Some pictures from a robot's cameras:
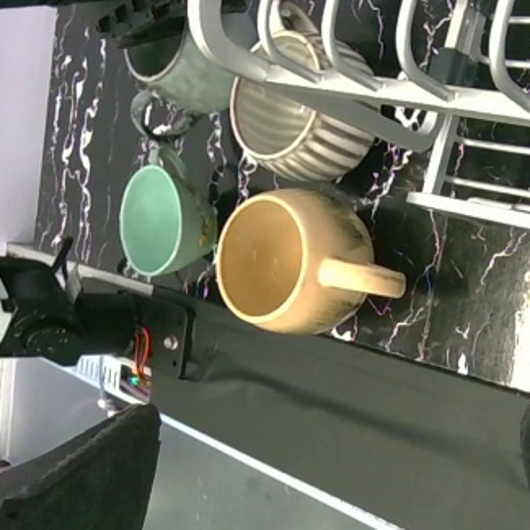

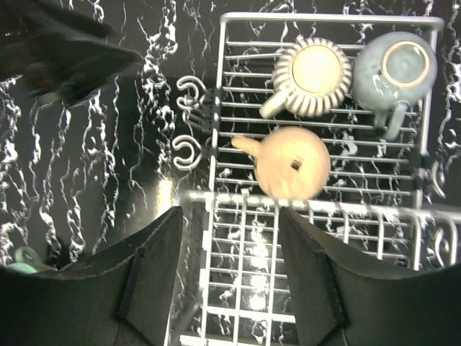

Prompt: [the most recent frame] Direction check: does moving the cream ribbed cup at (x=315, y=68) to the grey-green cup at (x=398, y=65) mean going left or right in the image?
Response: Right

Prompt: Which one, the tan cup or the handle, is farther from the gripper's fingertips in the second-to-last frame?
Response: The tan cup

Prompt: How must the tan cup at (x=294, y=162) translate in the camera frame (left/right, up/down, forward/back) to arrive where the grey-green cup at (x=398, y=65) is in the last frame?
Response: Right: 122 millimeters, up: 115 millimeters and back: 11 millimeters

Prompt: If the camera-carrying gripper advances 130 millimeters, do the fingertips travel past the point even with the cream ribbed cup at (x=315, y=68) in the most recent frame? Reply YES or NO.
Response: NO

